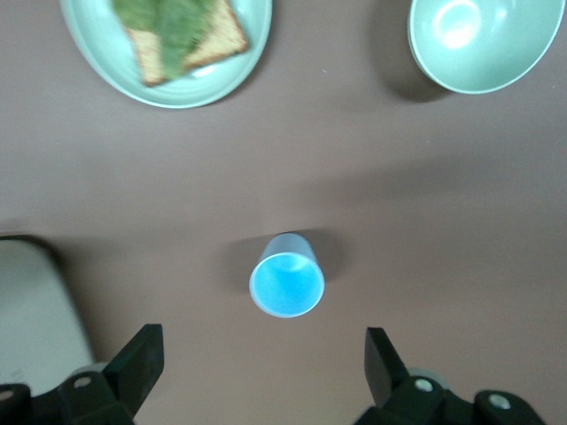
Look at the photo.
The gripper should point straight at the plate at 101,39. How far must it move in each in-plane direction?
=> The offset is 0.178 meters to the left and 0.225 meters up.
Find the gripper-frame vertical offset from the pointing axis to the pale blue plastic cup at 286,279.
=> In the end effector's frame, the vertical correction needed to align with the pale blue plastic cup at 286,279 is 0.041 meters down.
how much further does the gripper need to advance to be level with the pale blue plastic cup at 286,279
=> Something like 0.266 meters.
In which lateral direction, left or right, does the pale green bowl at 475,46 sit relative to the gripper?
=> The answer is right.
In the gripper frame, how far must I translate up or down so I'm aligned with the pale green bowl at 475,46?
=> The pale green bowl at 475,46 is 0.219 meters up.
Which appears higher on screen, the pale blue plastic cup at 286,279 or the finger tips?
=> The pale blue plastic cup at 286,279 is higher in the frame.
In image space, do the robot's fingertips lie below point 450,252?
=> Yes.
